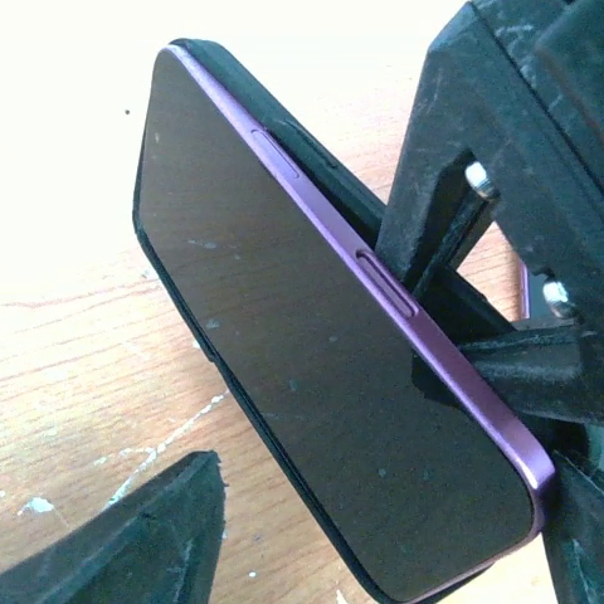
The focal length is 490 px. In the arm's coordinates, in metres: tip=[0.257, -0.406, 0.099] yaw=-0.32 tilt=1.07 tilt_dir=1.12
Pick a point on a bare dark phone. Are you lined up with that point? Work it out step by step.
Bare dark phone: at (424, 490)
Where the gripper would land if lowered vertically: (381, 483)
Gap right in the image: about 0.009 m
Gap up in the image: about 0.000 m
Image right, in the arm's axes = (cos(yaw), sin(yaw)) = (cos(-0.32), sin(-0.32)) = (0.949, -0.315)
Image up, in the arm's axes = (-sin(yaw), cos(yaw)) = (0.315, 0.949)
Move = gap right * image right + gap up * image up = 0.009 * (0.949, -0.315) + 0.000 * (0.315, 0.949) = (0.009, -0.003) m
Target = tip + move = (0.257, -0.406) + (0.009, -0.003) = (0.266, -0.409) m
Distance to move = sqrt(0.009^2 + (-0.003)^2) = 0.009 m
Lined up (within 0.02 m)? 0.009 < 0.02, so yes
